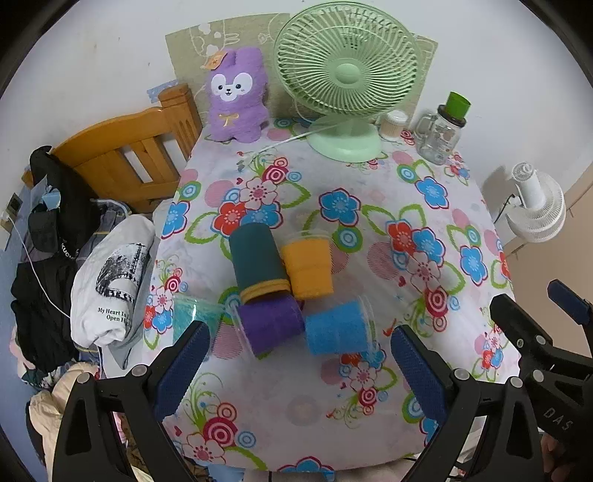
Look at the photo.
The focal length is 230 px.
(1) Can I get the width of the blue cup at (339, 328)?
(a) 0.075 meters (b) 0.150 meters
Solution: a
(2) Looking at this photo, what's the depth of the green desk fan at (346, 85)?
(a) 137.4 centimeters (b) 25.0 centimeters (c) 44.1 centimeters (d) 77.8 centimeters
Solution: b
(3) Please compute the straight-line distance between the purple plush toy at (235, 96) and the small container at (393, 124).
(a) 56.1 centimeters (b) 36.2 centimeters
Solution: b
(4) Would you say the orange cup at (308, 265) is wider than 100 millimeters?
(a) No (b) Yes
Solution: a
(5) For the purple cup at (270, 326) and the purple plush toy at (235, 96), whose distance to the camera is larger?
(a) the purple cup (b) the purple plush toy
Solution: b
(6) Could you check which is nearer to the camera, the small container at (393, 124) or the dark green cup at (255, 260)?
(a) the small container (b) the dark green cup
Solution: b
